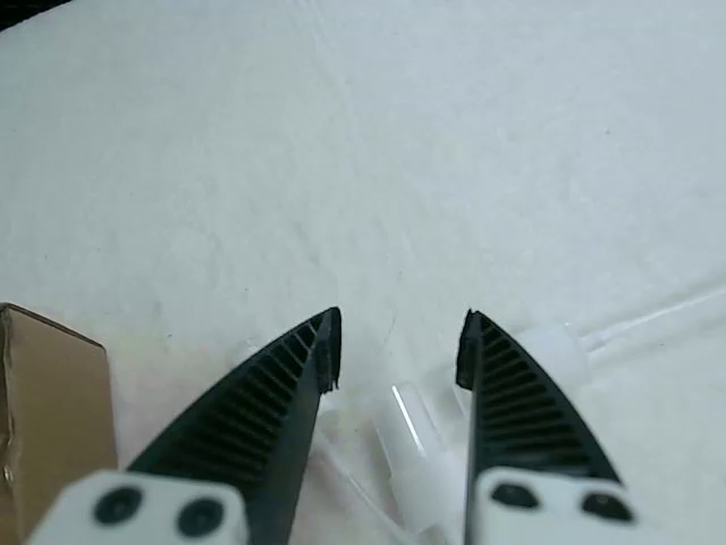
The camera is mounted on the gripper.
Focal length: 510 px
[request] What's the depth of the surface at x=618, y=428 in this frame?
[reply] approx. 17.2 cm
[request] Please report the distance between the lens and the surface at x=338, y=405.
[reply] approx. 19.2 cm
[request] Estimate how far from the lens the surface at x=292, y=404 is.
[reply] approx. 10.3 cm
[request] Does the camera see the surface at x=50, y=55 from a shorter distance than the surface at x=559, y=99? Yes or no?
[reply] no
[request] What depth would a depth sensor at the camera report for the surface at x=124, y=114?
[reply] approx. 28.2 cm
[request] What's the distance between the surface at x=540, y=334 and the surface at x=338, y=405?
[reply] approx. 7.8 cm
